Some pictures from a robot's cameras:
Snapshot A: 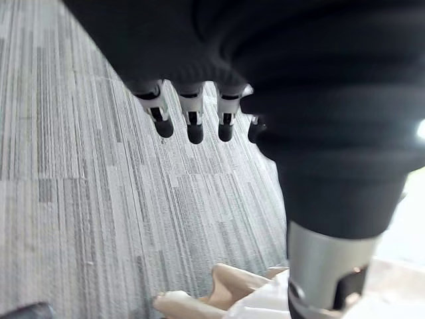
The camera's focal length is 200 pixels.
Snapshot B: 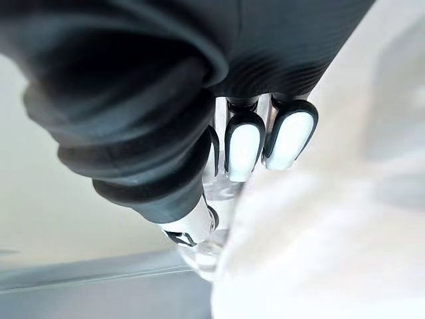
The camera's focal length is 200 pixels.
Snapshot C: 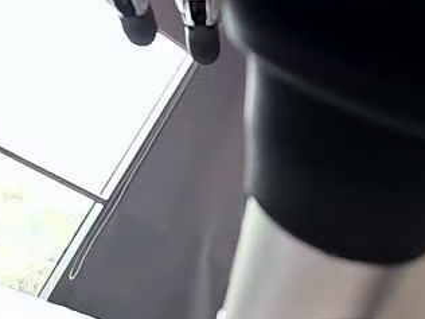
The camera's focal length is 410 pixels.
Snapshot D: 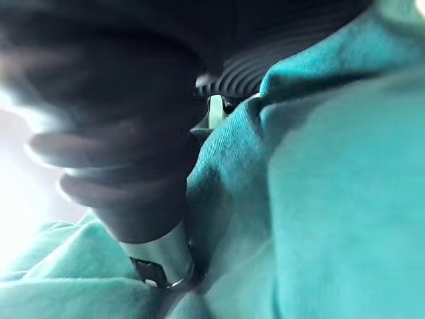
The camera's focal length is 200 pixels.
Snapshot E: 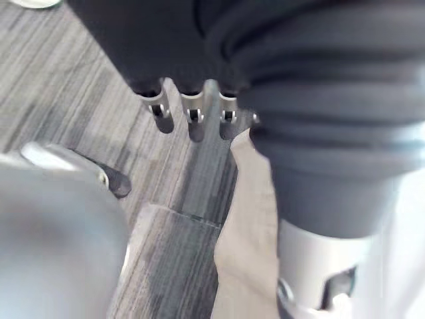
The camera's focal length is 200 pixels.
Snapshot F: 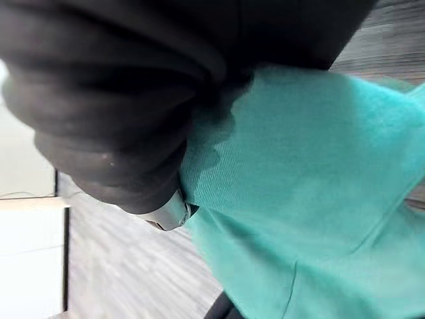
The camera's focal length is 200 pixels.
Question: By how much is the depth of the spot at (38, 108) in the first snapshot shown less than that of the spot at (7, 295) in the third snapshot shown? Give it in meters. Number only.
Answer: 0.314

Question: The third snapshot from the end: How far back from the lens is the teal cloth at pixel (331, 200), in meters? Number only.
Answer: 0.049

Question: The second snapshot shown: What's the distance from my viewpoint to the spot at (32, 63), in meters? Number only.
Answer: 0.043

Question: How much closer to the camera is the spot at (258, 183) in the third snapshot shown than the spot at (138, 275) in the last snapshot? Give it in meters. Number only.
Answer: 1.021

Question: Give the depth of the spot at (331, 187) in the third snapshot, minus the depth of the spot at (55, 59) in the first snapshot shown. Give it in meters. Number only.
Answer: -0.671

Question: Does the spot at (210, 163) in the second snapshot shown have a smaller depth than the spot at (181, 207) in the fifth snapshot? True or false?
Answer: true

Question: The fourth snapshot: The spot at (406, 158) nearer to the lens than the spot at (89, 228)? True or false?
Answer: true

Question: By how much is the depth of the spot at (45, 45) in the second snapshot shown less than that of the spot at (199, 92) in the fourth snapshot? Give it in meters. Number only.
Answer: 0.040

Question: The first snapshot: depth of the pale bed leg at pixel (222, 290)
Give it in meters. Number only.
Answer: 0.466

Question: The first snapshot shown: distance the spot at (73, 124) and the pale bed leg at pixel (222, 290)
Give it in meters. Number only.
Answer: 0.675

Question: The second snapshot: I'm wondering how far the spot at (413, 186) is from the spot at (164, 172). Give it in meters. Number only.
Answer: 0.183

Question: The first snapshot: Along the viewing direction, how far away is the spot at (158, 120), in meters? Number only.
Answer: 0.155

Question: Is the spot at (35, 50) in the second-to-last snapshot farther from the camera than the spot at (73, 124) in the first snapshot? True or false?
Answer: false

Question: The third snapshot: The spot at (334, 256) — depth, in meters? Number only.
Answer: 0.064

